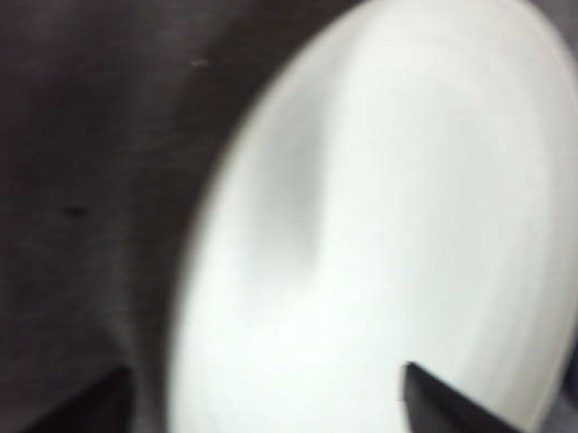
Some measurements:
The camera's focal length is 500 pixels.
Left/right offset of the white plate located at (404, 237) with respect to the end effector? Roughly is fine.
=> 0.05 m to the right
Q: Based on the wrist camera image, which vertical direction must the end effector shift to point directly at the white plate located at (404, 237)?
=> up
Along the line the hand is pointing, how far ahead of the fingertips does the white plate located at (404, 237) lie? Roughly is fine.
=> 0.07 m
